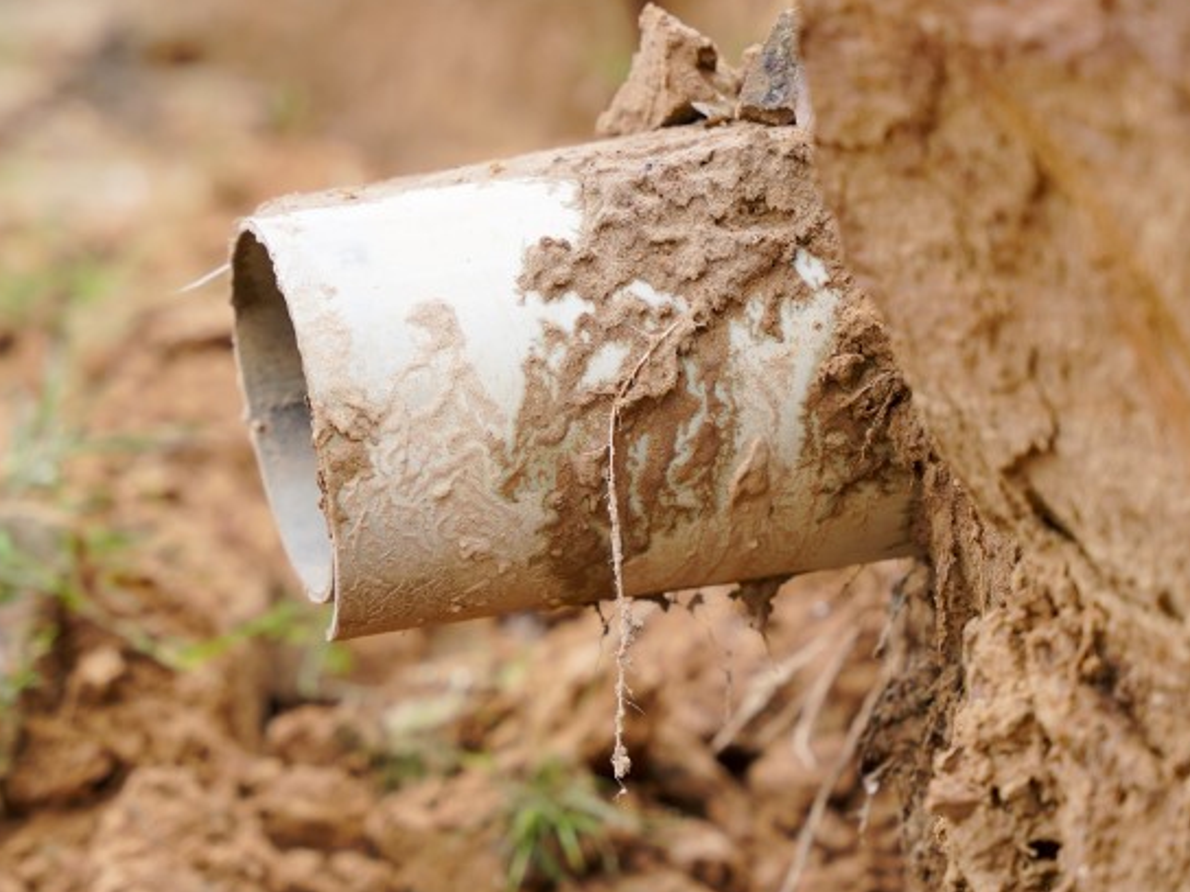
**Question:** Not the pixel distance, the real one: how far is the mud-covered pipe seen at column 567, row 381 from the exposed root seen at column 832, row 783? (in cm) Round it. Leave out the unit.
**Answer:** 19

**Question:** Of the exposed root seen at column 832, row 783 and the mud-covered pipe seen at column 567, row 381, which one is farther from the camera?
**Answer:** exposed root

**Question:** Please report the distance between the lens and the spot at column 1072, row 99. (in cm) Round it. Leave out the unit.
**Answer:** 61

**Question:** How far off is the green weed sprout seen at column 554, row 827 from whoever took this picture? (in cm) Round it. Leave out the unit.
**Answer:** 91

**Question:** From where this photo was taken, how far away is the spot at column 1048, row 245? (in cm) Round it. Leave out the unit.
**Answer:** 63

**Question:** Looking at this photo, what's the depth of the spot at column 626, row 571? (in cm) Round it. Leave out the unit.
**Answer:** 74

